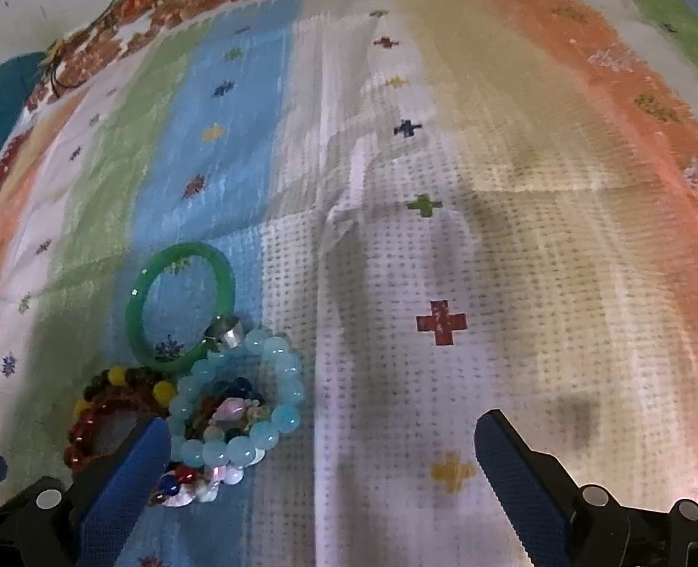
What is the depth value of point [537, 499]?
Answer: roughly 0.070 meters
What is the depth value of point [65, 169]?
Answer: roughly 0.322 meters
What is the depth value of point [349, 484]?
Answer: roughly 0.132 meters
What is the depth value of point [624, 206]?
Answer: roughly 0.153 meters
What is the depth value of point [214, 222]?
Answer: roughly 0.215 meters
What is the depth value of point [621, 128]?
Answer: roughly 0.175 meters
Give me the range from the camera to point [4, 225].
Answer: roughly 0.331 meters
